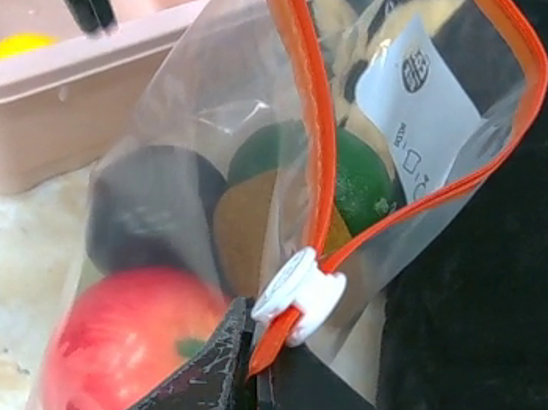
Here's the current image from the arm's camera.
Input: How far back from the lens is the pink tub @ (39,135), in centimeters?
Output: Approximately 29.3 cm
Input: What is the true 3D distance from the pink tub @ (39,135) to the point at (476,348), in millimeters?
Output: Approximately 230 mm
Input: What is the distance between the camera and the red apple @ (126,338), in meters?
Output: Approximately 0.208 m
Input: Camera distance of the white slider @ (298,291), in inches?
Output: Approximately 4.2 in
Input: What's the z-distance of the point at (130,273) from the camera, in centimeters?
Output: Approximately 23.1 cm
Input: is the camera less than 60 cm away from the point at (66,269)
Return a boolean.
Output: True
